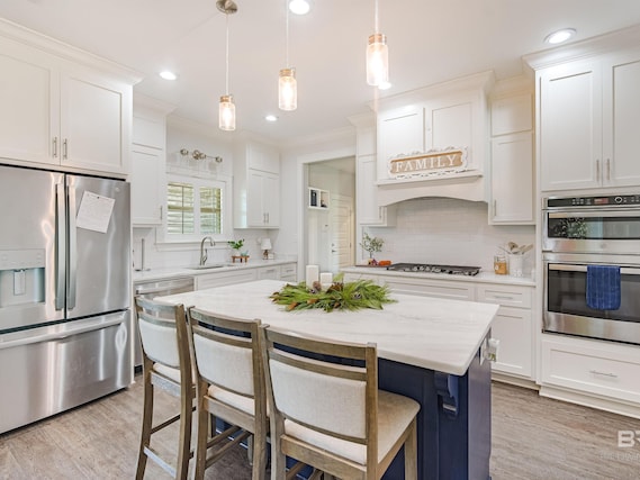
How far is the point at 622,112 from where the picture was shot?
7.58 feet

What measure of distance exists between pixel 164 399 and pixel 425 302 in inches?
89.4

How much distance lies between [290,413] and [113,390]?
2.47m

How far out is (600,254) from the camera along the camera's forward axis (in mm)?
2378

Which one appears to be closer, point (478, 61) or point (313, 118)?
point (478, 61)

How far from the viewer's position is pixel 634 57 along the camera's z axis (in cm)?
227

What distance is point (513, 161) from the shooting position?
306cm

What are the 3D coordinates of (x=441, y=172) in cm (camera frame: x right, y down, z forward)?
(122, -68, 322)

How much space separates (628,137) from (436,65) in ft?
5.04

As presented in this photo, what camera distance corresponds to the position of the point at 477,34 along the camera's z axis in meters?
2.33

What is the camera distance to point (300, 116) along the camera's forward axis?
4.06 metres

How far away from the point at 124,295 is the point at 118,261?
0.30 meters

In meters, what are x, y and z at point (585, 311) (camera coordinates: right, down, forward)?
(2.05, 0.56, 2.44)

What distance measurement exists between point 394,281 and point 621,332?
184cm

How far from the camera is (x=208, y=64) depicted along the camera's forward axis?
2819 mm

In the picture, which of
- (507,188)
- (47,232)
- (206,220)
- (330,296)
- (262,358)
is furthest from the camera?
(206,220)

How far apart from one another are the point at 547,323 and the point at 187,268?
3.86m

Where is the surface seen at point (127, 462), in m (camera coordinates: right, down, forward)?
(-1.13, 1.32, 1.98)

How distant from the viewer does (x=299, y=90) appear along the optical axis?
329 centimetres

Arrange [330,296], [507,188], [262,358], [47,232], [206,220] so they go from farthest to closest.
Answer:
[206,220] → [507,188] → [47,232] → [330,296] → [262,358]

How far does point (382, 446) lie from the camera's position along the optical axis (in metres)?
1.04

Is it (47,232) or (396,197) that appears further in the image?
(396,197)
